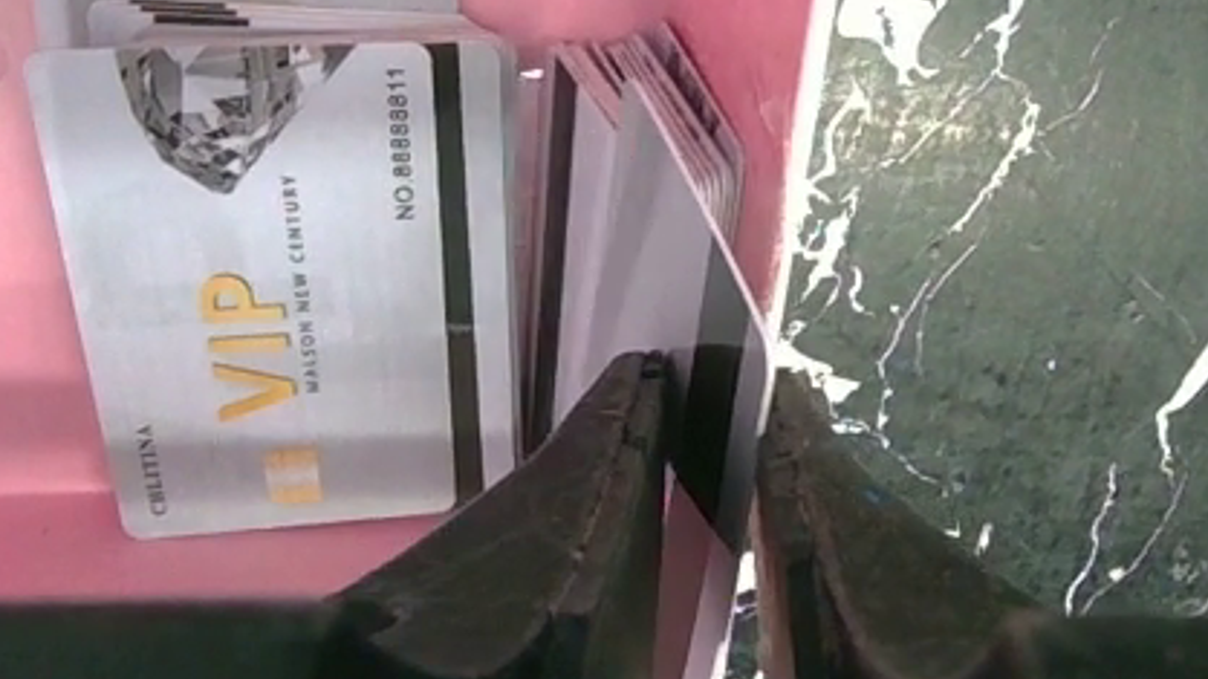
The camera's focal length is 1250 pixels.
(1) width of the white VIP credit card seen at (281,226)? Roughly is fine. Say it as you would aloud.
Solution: six centimetres
